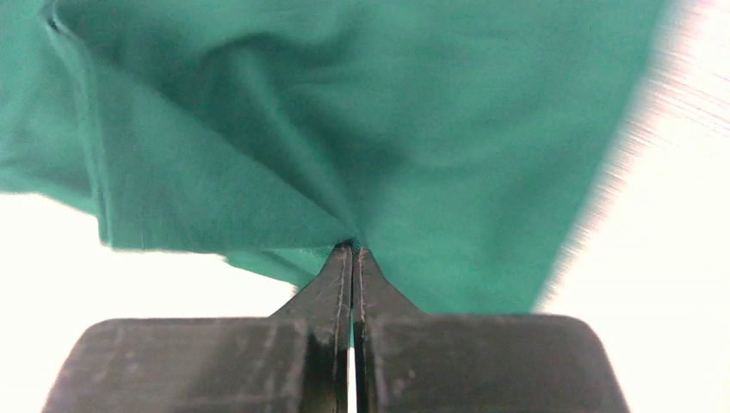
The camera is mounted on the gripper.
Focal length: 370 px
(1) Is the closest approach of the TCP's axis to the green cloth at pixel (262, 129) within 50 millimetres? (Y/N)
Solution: N
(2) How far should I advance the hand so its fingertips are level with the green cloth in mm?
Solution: 142
